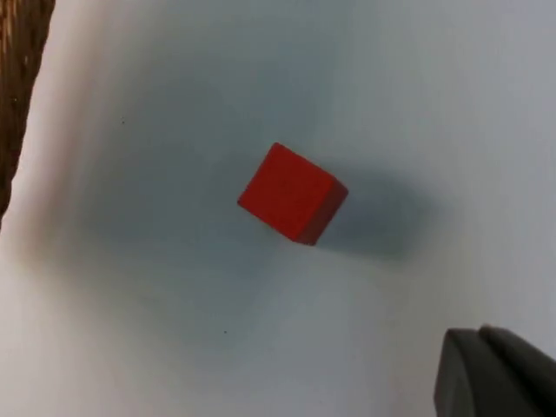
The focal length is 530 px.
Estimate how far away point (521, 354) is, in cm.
10.5
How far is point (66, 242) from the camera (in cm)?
45.5
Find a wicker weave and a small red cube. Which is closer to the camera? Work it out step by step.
Wicker weave: pixel (23, 17), depth ~ 40.0 cm
Small red cube: pixel (292, 195), depth ~ 34.4 cm
Comparison: 34.4 < 40.0
Closer: small red cube
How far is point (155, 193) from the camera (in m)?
0.43
